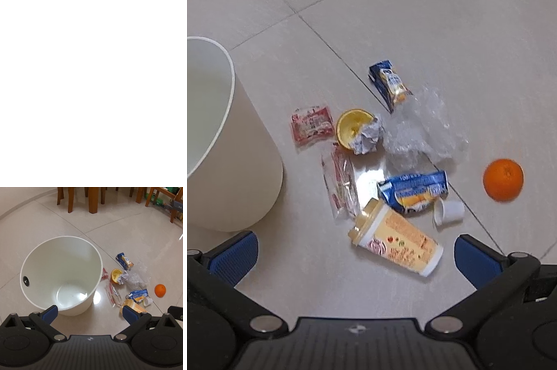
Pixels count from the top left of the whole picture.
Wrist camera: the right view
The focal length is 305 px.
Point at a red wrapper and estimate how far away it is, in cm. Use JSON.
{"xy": [311, 125], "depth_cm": 58.5}
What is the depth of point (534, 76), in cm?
61.5
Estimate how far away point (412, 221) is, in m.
0.515
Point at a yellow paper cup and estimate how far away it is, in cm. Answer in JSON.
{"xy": [396, 245], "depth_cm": 43.4}
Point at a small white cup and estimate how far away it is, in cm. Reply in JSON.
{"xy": [449, 213], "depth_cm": 49.2}
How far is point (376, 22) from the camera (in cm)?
69.4
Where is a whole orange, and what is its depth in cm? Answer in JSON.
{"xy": [503, 179], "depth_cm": 51.5}
